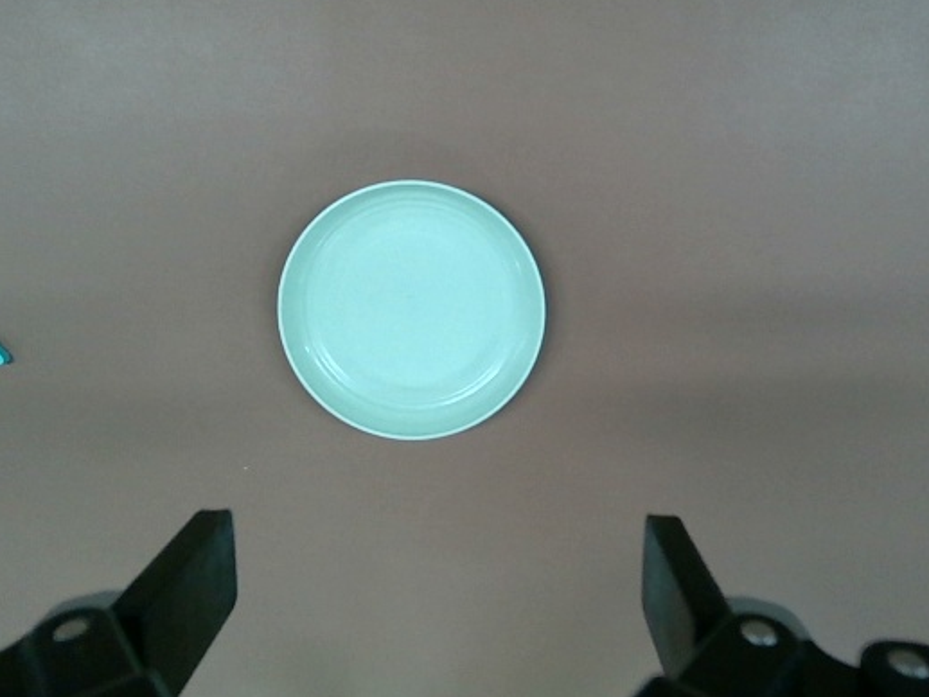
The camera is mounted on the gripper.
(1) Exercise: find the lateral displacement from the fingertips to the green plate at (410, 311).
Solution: left 48 mm
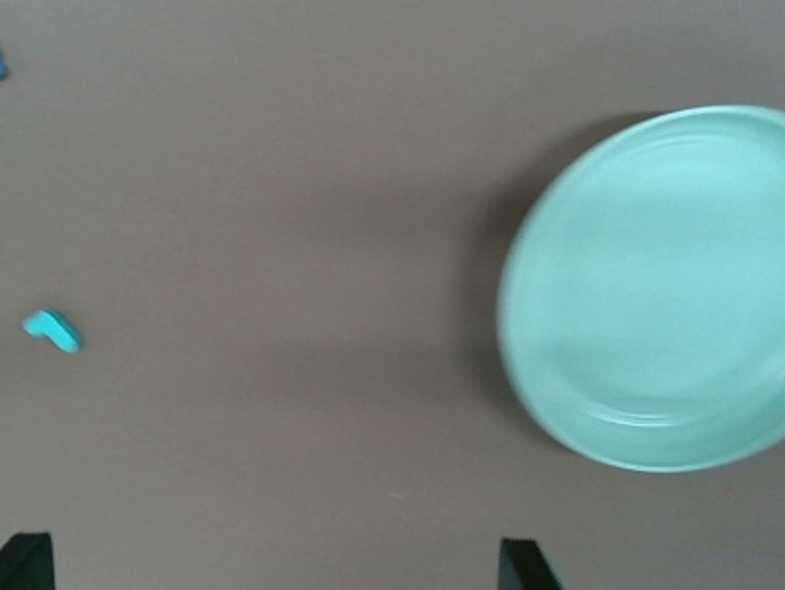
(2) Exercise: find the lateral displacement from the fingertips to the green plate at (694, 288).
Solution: right 206 mm
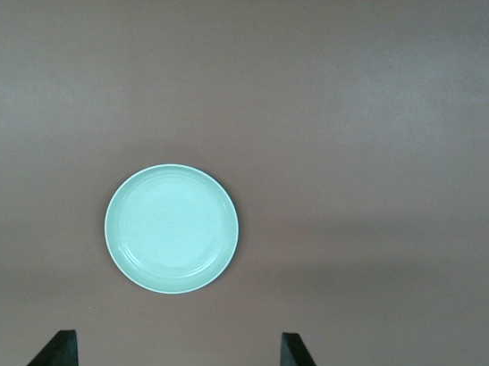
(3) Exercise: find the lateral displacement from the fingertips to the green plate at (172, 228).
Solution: left 37 mm
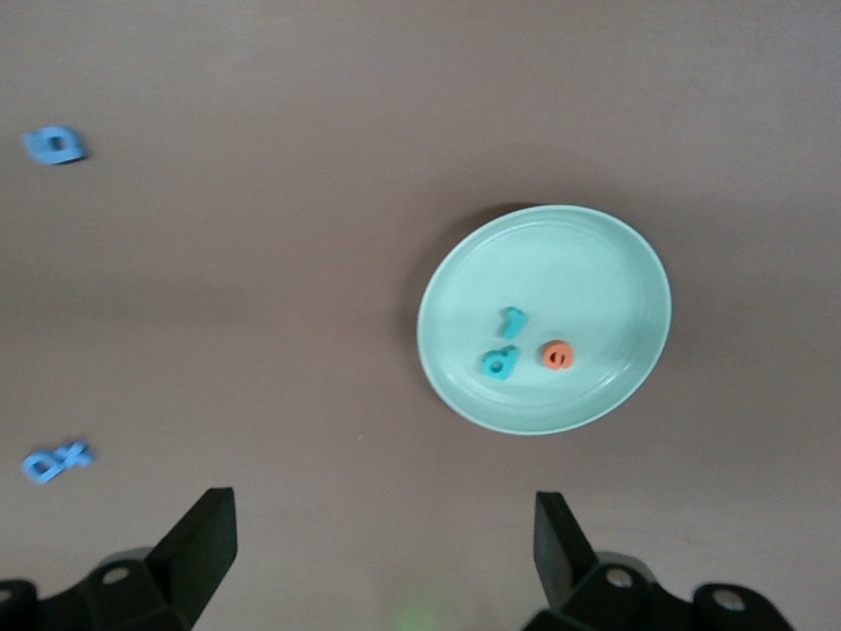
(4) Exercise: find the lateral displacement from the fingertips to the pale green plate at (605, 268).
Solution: right 155 mm
